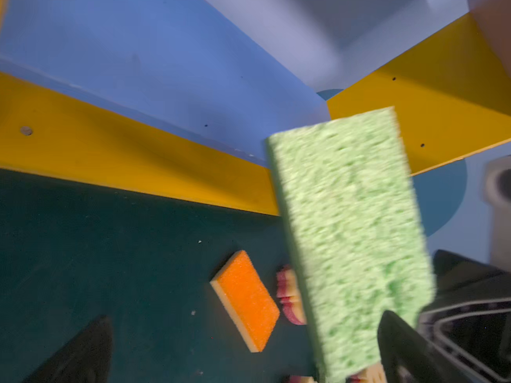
With the origin at the green sponge at (x=356, y=240) and x increasing to the right in the image, is the orange sponge at (x=247, y=300)'s x coordinate negative or positive? negative
If the robot visits the orange sponge at (x=247, y=300) first and then the green sponge at (x=356, y=240), which way does it travel between them, left or right? right
Would the orange sponge at (x=247, y=300) need a longer hook than the green sponge at (x=356, y=240) to pull it in to the camera? yes
